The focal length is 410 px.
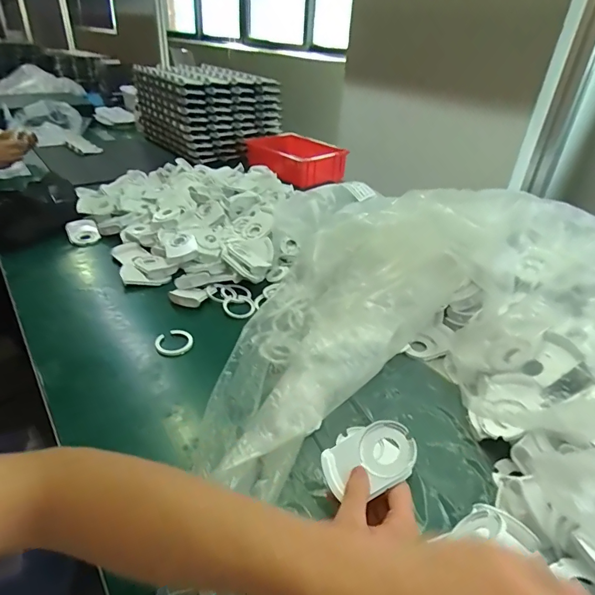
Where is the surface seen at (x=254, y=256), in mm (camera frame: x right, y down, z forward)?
(-79, -76, 766)

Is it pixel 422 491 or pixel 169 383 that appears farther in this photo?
pixel 169 383

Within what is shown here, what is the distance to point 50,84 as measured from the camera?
2187mm

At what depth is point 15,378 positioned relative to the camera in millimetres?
1625

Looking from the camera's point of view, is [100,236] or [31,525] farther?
[100,236]

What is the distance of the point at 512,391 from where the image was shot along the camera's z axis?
0.49 meters

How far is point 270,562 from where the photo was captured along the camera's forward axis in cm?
22.8

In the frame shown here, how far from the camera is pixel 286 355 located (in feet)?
1.88

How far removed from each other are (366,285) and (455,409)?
0.20 meters

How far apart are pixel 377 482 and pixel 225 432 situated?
0.18 m

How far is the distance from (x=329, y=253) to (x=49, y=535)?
1.486 ft

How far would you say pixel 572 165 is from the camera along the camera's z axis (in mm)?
1583

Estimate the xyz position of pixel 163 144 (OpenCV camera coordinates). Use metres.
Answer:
(-0.531, -0.606, 1.639)

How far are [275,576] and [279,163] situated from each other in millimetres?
1161

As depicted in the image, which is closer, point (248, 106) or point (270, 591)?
point (270, 591)

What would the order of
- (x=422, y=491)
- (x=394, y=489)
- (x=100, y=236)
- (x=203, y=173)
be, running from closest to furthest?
(x=394, y=489) → (x=422, y=491) → (x=100, y=236) → (x=203, y=173)

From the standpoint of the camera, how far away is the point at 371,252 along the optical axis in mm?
596

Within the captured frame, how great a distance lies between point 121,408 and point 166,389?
5.5 cm

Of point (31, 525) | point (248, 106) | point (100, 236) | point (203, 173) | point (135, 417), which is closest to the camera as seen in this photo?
point (31, 525)

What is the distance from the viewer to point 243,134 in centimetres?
147.8

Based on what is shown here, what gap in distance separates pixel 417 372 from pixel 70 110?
4.977 feet

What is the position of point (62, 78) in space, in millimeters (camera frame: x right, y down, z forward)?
(-1163, -1085, 2042)

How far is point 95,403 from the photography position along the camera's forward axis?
0.50 metres
